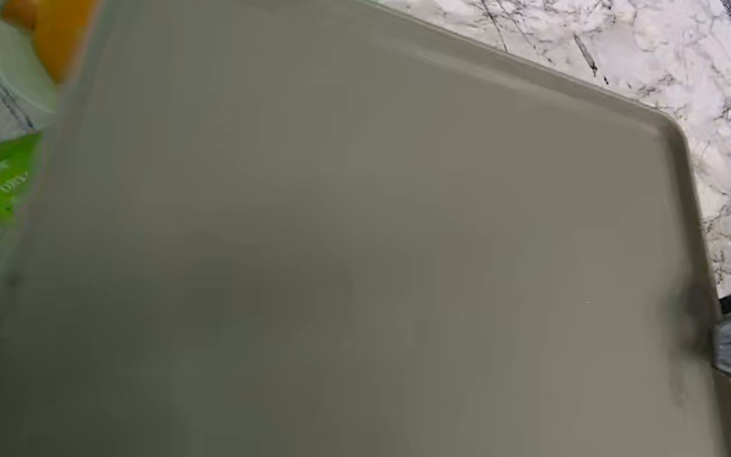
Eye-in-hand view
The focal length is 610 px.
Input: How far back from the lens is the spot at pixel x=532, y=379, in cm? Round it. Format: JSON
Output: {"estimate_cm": 17}
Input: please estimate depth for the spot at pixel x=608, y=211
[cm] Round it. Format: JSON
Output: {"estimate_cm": 20}
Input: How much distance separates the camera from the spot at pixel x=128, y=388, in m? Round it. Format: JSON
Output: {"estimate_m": 0.16}
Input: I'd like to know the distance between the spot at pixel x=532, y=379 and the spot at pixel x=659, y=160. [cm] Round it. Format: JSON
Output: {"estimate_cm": 11}
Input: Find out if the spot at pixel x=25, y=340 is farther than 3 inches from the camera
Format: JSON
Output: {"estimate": true}
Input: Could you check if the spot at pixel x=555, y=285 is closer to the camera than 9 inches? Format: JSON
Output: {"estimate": true}
